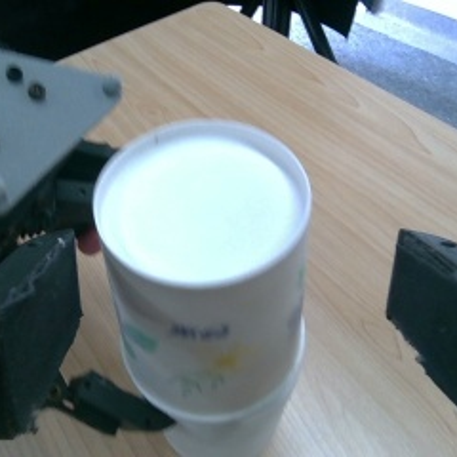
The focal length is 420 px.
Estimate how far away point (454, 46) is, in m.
1.52
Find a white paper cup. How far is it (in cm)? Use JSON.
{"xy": [202, 195], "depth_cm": 11.6}
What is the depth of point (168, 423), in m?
0.16
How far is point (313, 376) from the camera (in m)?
0.26
